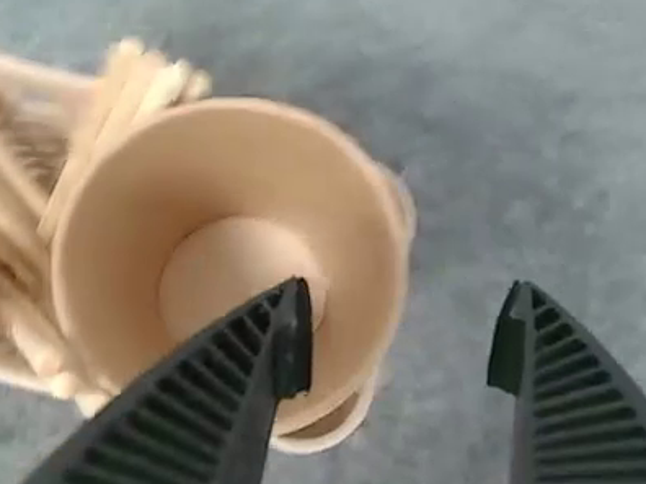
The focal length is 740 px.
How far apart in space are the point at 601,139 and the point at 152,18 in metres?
0.240

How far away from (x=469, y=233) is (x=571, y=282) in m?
0.057

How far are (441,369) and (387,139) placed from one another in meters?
0.115

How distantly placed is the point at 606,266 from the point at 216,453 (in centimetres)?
31.8

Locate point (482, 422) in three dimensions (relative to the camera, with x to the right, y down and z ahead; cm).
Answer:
(7.3, 8.2, 34.5)

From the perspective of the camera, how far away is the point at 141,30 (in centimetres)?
36.4

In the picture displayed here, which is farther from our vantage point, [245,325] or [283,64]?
[283,64]

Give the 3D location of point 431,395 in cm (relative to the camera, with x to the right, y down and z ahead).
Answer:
(5.0, 7.0, 34.6)

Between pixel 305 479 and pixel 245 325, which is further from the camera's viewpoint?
pixel 305 479

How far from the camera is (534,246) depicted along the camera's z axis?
1.212 ft

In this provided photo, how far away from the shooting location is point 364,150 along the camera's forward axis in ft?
1.204

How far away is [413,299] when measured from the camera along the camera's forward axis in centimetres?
35.7

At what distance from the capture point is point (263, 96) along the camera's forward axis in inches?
14.41

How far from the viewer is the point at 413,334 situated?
35.3 cm

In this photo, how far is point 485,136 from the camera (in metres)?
0.377

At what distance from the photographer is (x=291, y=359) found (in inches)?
4.87

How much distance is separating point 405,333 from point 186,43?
0.178 meters

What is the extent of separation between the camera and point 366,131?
369 millimetres

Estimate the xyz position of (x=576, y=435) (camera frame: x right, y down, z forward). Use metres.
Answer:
(0.032, 0.024, 0.095)

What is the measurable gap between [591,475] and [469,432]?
0.859 feet
